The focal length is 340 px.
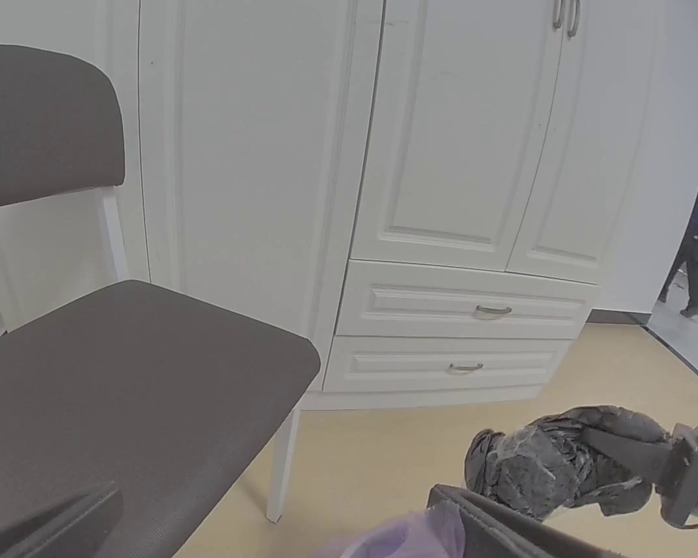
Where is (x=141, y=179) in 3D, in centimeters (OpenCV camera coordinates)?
(-35.8, -18.9, 52.4)

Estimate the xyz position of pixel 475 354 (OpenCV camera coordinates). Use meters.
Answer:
(0.354, 0.200, 0.920)

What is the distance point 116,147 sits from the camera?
1.393ft

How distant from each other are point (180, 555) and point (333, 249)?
2.189 ft

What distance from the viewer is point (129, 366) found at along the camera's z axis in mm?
304

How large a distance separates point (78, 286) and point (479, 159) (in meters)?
0.863

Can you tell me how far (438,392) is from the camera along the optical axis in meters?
0.961

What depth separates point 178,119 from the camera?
50.3 centimetres

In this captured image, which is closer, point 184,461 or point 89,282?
point 184,461

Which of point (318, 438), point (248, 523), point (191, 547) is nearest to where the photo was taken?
point (191, 547)

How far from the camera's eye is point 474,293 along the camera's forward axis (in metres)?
0.816

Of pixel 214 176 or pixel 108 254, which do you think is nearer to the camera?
pixel 108 254

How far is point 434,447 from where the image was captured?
0.847 meters

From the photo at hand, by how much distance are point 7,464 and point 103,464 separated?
90mm

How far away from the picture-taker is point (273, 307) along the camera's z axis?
705 millimetres

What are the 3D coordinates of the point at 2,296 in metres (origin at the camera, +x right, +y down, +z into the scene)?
(-0.751, 0.012, 0.502)

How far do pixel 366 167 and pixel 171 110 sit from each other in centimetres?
35.7

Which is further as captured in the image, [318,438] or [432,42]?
[318,438]

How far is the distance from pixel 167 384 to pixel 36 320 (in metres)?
0.246

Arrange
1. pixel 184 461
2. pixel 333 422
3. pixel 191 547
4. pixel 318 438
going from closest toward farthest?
pixel 184 461
pixel 191 547
pixel 318 438
pixel 333 422

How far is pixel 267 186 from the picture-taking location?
0.597 m

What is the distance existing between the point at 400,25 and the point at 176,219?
1.736ft

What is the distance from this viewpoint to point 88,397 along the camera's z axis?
249 millimetres
